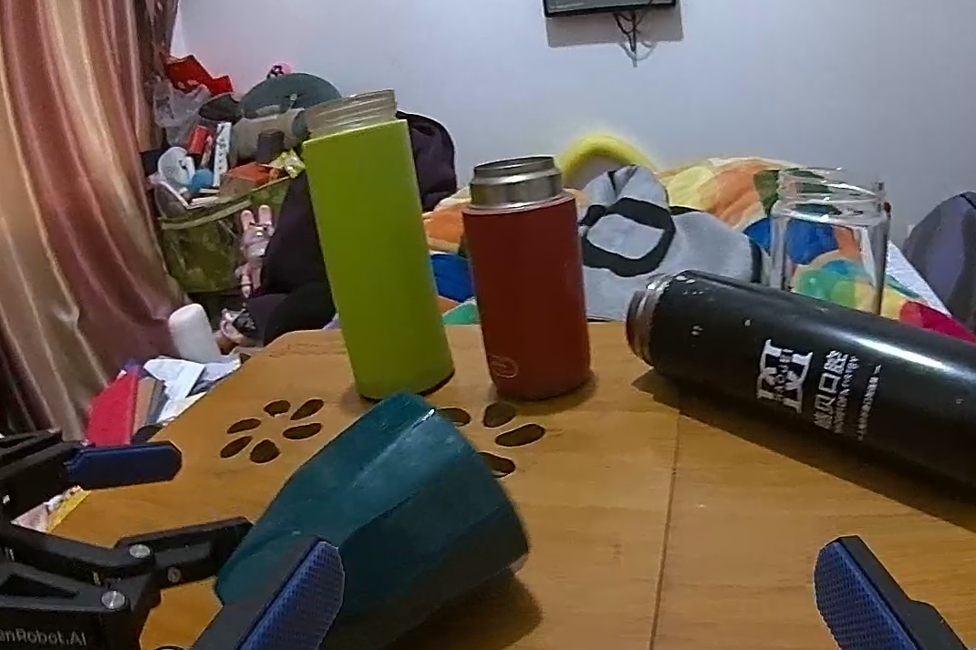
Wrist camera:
- Rotate the picture 90 degrees clockwise. Does the red flask end up below or above the green bottle at (360, 160)?
a. above b. below
- b
- If I want to set a napkin beside the red flask on the side facing the green bottle at (360, 160), which side of the red flask is that in the image, right or left?
a. left b. right
- a
